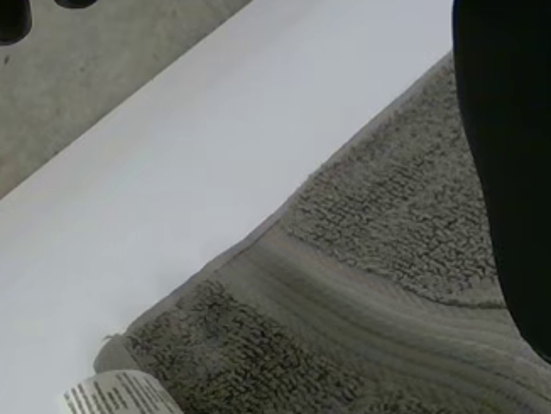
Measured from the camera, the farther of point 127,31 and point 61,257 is point 127,31.
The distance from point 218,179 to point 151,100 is 239 mm.
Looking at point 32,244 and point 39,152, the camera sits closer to point 32,244.
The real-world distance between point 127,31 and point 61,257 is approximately 301 mm.
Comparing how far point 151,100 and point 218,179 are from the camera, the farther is point 151,100.
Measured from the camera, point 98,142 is 606 mm away.
